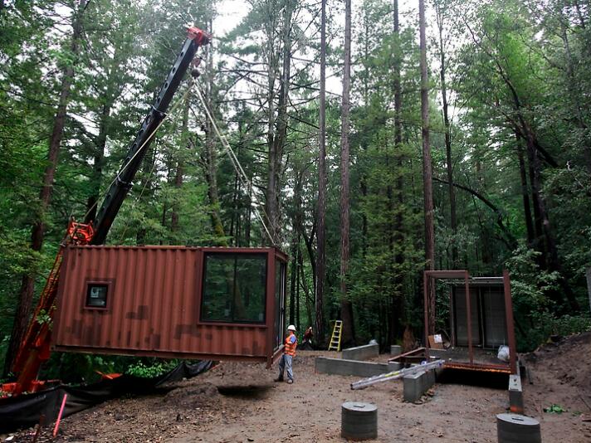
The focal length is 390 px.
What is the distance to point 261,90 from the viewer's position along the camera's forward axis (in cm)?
1786

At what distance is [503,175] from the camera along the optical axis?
22.6m

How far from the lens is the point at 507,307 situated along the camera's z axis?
8.78 meters

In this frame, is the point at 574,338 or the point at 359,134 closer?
the point at 574,338

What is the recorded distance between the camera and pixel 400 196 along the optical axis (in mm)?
16983

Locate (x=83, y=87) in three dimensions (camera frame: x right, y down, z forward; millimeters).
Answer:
(-5097, -3225, 9396)

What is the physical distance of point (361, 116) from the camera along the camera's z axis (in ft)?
62.7

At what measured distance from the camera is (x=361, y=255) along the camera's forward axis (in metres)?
18.5

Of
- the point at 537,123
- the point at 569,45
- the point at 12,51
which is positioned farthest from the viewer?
the point at 537,123

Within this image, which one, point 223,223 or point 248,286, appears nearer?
point 248,286

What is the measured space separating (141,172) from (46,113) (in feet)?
17.9

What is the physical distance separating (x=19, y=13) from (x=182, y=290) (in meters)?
6.71

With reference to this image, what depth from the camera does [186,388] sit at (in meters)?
7.81

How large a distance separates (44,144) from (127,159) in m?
7.38

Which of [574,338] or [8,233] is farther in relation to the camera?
[574,338]

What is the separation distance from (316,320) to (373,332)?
8266 mm

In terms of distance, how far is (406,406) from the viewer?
7.39m

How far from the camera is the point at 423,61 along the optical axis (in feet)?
47.8

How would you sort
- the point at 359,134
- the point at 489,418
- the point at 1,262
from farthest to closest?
the point at 359,134 → the point at 1,262 → the point at 489,418

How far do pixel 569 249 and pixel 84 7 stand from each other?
1902cm

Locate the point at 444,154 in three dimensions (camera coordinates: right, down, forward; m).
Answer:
(8.71, -3.90, 22.44)

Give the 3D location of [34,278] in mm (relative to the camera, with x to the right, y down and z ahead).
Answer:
(-6875, 1498, 10318)

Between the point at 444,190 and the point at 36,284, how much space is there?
20.7 metres
